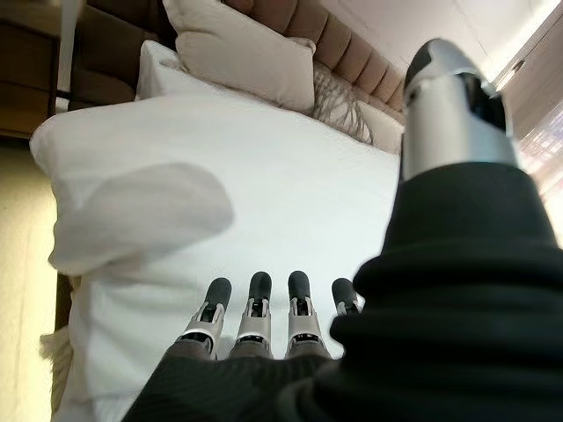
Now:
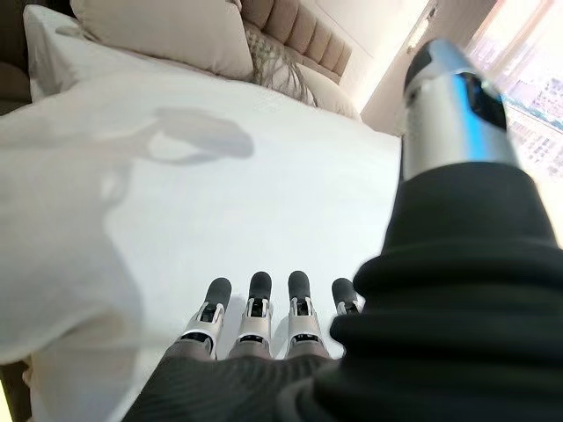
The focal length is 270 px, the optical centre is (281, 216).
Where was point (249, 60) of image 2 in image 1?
[311, 96]
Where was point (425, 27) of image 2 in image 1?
[509, 78]
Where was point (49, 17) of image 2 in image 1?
[158, 50]
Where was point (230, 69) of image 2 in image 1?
[292, 102]
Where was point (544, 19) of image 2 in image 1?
out of view
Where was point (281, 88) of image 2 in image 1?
[337, 122]
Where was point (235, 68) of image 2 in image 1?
[297, 101]
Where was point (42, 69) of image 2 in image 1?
[143, 91]
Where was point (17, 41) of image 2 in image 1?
[132, 67]
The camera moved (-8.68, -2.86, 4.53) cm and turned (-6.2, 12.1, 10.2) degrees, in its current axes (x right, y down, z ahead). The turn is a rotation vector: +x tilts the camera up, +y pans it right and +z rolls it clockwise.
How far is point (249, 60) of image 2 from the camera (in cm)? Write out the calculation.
In image 1: (311, 96)
Lens distortion: small
With the camera's turn undone = (311, 96) rotated by (6.2, -12.1, -10.2) degrees = (228, 60)
Disparity in x = 228 - 249 = -21 px
Pixels from centre = 228 - 281 = -53 px
Depth = (focal length * move right - pixels from centre * move ahead) / disparity = (270 * (-8.68) - (-53) * 4.53) / (-21) = (-2343.6 - (-240.09)) / (-21) = -2103.51 / (-21) = 100.2 cm
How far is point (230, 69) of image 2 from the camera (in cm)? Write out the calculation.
In image 1: (292, 102)
Lens distortion: small
With the camera's turn undone = (292, 102) rotated by (6.2, -12.1, -10.2) degrees = (209, 68)
Disparity in x = 209 - 230 = -21 px
Pixels from centre = 209 - 281 = -72 px
Depth = (focal length * move right - pixels from centre * move ahead) / disparity = (270 * (-8.68) - (-72) * 4.53) / (-21) = (-2343.6 - (-326.16)) / (-21) = -2017.44 / (-21) = 96.1 cm
